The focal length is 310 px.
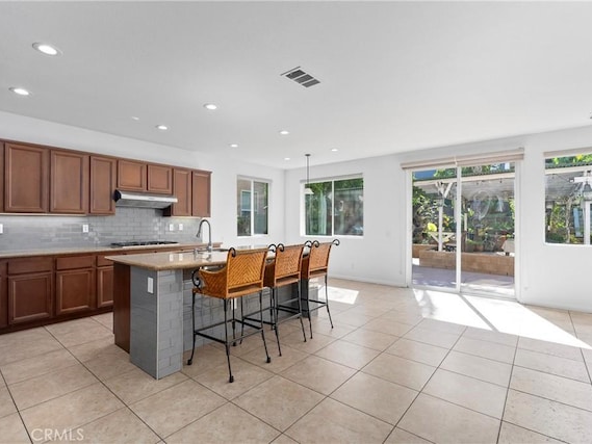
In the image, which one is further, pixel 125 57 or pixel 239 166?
pixel 239 166

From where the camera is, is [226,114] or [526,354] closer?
[526,354]

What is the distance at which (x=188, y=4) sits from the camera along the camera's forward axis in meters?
1.95

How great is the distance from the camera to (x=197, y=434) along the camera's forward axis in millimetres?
1890

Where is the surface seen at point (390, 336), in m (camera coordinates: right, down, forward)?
(1.06, 1.29, 3.59)

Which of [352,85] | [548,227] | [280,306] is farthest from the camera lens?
[548,227]

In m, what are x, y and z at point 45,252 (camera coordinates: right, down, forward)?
(-3.07, 0.37, 3.69)

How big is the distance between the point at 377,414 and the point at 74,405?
2.11m

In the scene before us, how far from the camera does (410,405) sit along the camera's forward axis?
89.3 inches

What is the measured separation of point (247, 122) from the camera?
13.8ft

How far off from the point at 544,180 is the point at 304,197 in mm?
4690

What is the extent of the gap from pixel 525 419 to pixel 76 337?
4.13m

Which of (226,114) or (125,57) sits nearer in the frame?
(125,57)

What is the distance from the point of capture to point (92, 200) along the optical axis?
429 centimetres

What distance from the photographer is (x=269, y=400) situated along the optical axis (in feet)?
7.45

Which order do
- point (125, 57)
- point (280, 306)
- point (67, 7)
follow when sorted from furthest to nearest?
point (280, 306)
point (125, 57)
point (67, 7)

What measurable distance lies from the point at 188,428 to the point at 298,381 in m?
0.93

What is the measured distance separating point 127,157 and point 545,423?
5.69 metres

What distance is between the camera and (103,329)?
3626 millimetres

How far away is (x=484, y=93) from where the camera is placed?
336 centimetres

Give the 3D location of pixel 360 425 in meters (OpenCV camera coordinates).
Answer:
(0.41, 1.30, 2.03)

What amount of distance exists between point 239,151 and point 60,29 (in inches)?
151

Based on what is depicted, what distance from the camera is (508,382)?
103 inches
